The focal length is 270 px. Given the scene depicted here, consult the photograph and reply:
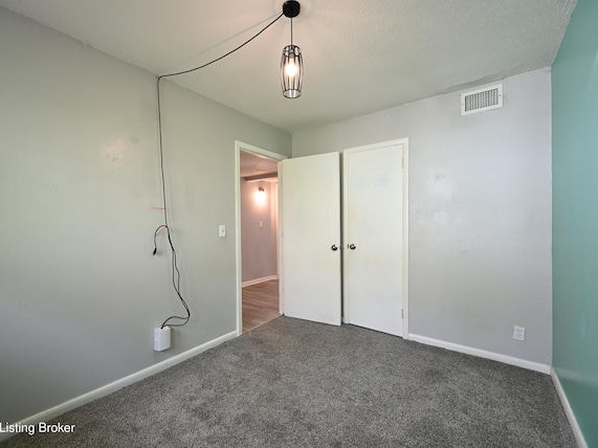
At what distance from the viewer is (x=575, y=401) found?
5.16 ft

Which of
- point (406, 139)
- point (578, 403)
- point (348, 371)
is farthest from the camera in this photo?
point (406, 139)

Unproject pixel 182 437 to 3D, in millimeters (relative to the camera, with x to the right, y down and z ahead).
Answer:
(-660, 1206, 1500)

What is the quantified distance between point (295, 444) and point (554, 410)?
1651 mm

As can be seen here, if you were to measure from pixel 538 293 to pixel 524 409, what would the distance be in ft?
3.01

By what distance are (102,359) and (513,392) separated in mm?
2898

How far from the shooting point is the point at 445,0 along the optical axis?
4.87ft

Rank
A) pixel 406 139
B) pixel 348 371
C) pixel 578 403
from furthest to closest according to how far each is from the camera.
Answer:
1. pixel 406 139
2. pixel 348 371
3. pixel 578 403

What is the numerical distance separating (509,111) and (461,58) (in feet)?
2.30

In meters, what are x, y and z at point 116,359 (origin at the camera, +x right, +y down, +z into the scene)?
(-1.33, 0.99, 1.92)

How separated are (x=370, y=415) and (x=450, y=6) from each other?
2456mm

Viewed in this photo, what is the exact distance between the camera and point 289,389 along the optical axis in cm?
194

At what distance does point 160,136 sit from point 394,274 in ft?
8.54

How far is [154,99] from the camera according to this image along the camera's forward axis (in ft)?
7.11

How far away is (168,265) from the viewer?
2.24 metres

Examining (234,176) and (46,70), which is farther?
(234,176)

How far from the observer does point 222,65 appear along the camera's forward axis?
6.74 ft

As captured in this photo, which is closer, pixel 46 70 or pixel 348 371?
pixel 46 70

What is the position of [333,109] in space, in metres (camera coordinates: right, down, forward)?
(0.37, -1.24, 2.90)

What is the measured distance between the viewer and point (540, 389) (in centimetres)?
195

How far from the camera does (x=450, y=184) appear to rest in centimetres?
259

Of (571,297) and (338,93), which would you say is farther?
(338,93)

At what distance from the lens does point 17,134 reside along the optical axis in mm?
1509
